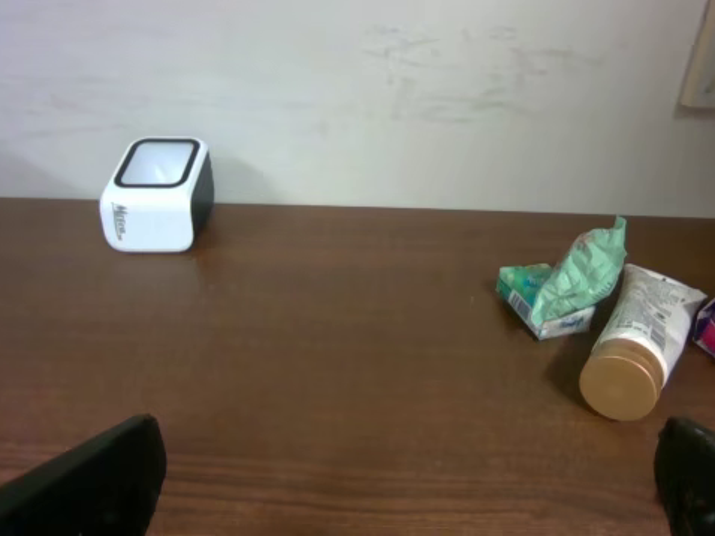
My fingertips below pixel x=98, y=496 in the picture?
no
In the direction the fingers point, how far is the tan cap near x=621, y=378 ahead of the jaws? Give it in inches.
7.2 in
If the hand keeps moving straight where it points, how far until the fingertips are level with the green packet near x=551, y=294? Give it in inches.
10.3 in
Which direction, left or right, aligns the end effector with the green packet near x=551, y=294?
right
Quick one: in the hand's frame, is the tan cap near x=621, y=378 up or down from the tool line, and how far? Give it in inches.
down: 4.9 in
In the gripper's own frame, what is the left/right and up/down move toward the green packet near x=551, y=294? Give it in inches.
right: 4.5 in; down: 4.2 in
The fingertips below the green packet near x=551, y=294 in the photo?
yes
